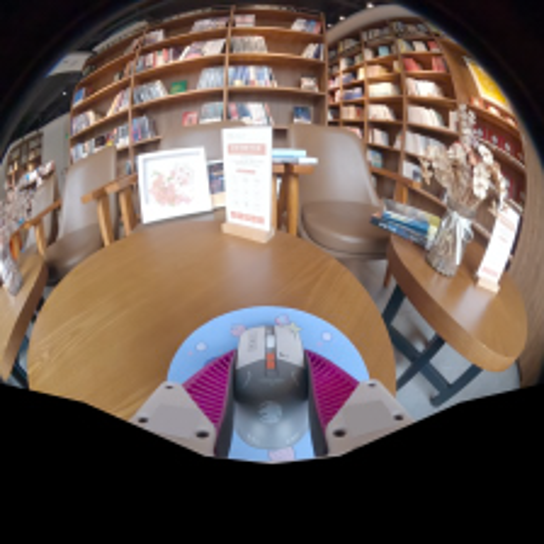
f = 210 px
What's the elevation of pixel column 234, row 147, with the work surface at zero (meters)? Measured up from the work surface, pixel column 234, row 147 is at 0.177m.
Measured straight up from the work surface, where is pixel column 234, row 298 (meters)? Measured up from the work surface, pixel column 234, row 298 is at 0.000m.
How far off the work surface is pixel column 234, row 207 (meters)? Relative to the work surface, the height of pixel column 234, row 207 is 0.056m.
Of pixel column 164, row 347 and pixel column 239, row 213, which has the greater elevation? The one that's higher is pixel column 239, row 213.
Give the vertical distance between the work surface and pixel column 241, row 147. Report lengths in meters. Relative to the work surface, the height of pixel column 241, row 147 is 0.176m.
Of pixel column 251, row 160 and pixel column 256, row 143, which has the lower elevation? The one that's lower is pixel column 251, row 160.
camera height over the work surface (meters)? The lens's height over the work surface is 0.196m.
